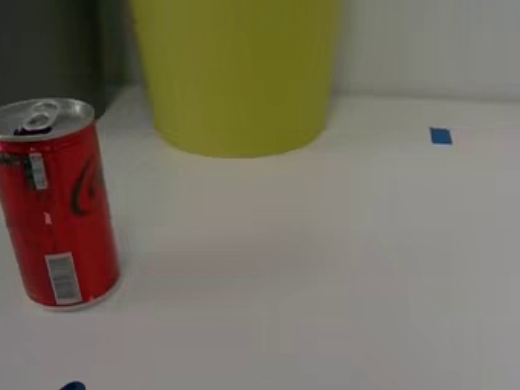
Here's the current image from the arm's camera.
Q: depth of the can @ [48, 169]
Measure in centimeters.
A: 28 cm
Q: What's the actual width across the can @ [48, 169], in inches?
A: 2 in
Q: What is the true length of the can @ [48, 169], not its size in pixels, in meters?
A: 0.11 m
